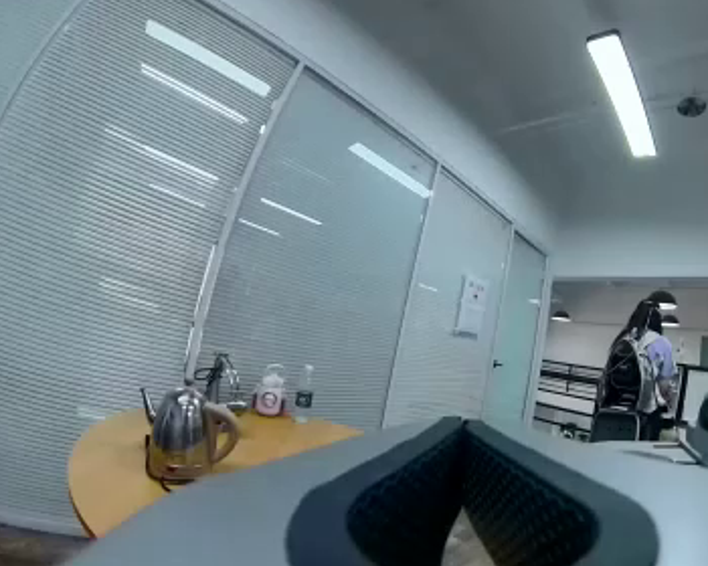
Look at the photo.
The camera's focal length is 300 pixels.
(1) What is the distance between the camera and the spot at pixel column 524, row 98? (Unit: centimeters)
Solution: 235.9
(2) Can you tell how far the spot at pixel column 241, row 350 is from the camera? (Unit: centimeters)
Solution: 139.0
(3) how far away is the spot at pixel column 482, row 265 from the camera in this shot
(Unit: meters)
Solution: 2.288
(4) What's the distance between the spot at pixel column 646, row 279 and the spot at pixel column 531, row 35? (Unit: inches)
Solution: 105.9
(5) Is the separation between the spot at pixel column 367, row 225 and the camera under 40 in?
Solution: no
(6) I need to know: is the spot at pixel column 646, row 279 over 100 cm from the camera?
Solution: yes
